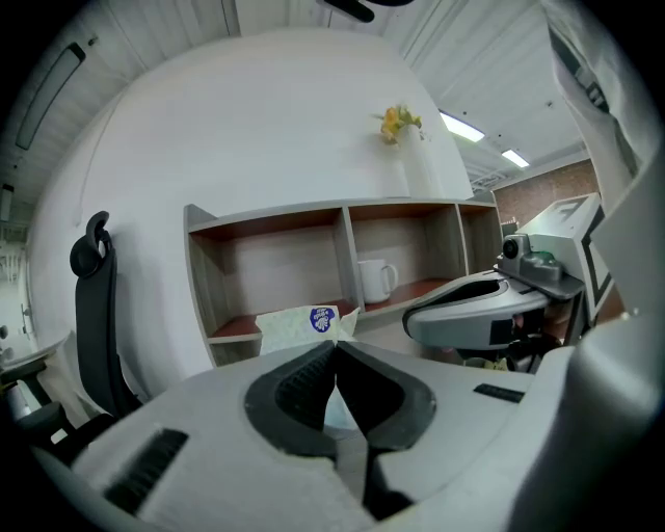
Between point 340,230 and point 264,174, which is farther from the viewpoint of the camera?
point 264,174

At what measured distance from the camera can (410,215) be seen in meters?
0.427

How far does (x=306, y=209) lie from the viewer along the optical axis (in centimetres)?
26.8

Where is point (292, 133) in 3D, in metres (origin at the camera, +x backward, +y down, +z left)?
(-0.392, -0.405, 0.127)

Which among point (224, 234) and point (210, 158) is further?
point (210, 158)

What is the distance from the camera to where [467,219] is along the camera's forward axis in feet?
1.630

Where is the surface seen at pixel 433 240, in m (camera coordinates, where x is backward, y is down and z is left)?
(-0.436, -0.076, -0.310)

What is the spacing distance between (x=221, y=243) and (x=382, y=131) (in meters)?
0.583

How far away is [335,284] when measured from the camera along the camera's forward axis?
41.1 centimetres

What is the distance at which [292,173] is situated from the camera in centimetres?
39.3

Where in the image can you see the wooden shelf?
(343, 248)

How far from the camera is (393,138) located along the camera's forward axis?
39.4 cm

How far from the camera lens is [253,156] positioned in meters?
0.372

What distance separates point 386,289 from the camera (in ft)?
1.053

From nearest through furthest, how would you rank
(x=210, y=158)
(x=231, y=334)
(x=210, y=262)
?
(x=231, y=334) → (x=210, y=262) → (x=210, y=158)

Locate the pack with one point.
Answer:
[307, 325]

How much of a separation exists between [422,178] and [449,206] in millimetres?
104

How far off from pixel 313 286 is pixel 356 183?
319 millimetres

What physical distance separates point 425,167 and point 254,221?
0.427 m
